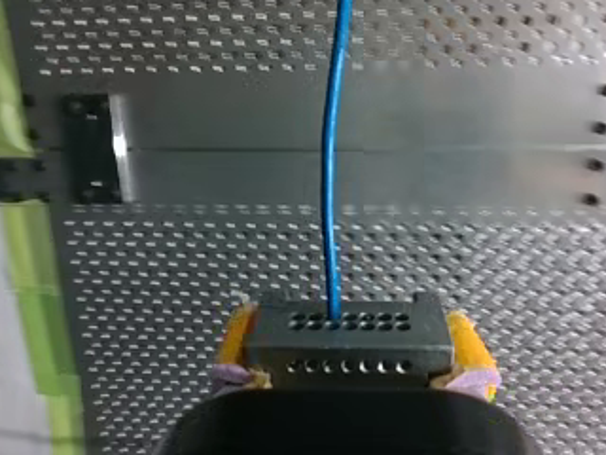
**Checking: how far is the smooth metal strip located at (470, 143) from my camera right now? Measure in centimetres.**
47.5 centimeters.

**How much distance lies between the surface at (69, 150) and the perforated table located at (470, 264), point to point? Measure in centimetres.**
38.1 centimeters.

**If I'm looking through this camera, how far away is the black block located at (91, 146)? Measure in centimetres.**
53.6 centimeters.

